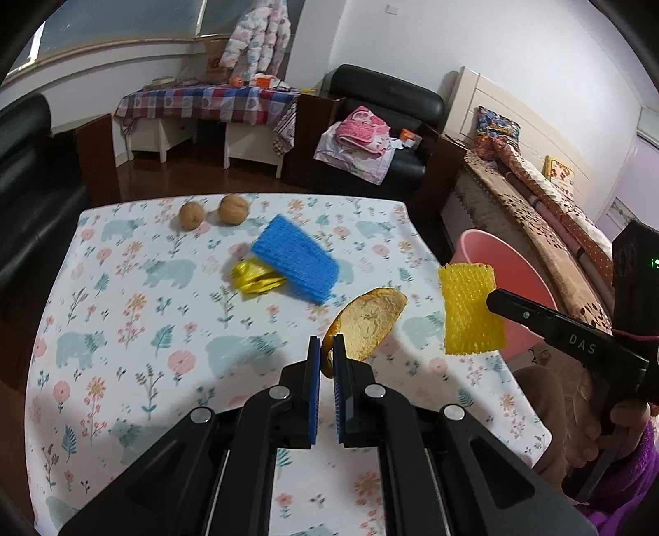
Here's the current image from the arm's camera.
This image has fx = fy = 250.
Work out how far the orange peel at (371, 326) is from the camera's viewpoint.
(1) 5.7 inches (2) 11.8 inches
(1)

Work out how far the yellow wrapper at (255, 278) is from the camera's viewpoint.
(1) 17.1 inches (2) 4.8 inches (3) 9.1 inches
(3)

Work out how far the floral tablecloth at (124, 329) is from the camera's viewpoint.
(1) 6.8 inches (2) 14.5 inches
(1)

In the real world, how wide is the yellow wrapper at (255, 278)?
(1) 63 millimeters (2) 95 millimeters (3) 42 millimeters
(3)

